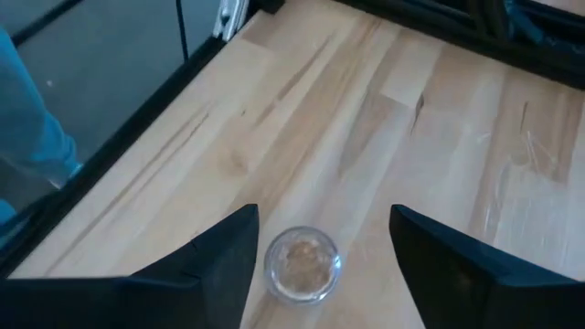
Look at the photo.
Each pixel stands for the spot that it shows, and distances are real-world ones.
The Euclidean distance from the point at (492, 55) to the point at (64, 246) measures 39.6 cm.
The point at (64, 246) appears at a camera distance of 20.3 cm.
In the comparison between the point at (547, 99) and the point at (7, 245), the closer to the camera is the point at (7, 245).
Seen from the camera, the point at (255, 132) lies at a depth of 24.6 cm.
The depth of the point at (154, 28) is 133.6 cm.
From the viewpoint of this photo, the point at (492, 55) is 28.6 cm away.
The z-distance from the camera to the point at (22, 244) is 20.1 cm.
